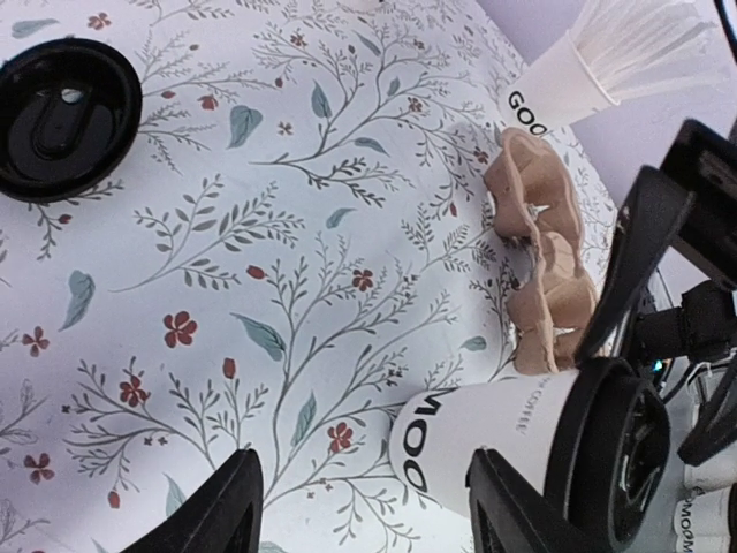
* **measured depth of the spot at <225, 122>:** 0.203 m
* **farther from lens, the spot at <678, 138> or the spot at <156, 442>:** the spot at <156, 442>
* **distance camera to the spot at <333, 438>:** 0.187 m
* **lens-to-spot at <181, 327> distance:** 0.164 m
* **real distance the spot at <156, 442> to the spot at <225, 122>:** 0.171 m
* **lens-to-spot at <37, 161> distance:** 0.138 m
